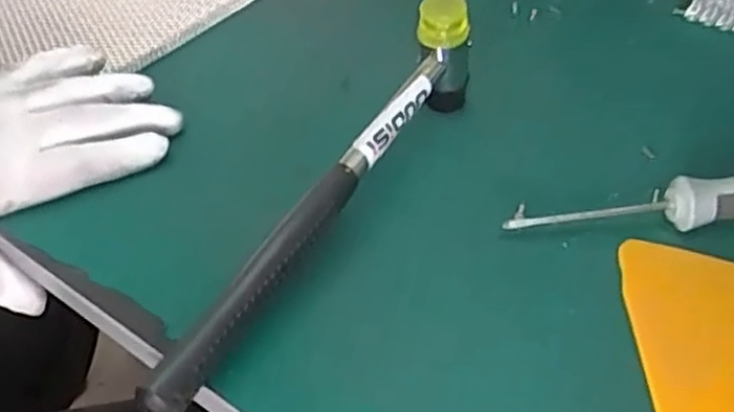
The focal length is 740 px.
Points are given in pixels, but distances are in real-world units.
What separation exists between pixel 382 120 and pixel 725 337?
16.9cm

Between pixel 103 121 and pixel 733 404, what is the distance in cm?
30.9

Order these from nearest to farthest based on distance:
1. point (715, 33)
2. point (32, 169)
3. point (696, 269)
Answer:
point (696, 269) < point (32, 169) < point (715, 33)

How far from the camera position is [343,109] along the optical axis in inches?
19.65

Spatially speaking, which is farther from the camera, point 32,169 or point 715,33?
point 715,33

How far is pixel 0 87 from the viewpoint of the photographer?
1.236ft

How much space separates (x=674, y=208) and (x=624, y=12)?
201 millimetres

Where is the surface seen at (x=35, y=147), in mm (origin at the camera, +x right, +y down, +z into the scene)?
(-162, -28, 359)

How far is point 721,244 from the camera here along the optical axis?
33.0 cm

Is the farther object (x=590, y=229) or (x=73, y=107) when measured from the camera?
(x=73, y=107)

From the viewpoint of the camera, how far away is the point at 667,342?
0.291 m

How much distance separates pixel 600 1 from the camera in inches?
19.48

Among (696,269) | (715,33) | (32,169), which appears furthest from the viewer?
(715,33)

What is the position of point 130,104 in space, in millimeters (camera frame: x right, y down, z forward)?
(-123, -53, 386)

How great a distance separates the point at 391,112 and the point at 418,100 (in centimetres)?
2.6

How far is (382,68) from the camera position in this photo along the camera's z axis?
50.9 cm

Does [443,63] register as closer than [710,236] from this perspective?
No

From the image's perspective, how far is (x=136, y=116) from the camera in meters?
0.384

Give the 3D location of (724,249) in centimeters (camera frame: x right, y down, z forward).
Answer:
(15.6, 1.9, 32.9)

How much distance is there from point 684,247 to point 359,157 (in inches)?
5.80

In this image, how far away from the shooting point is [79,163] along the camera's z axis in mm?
359

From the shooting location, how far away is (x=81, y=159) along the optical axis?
14.17 inches
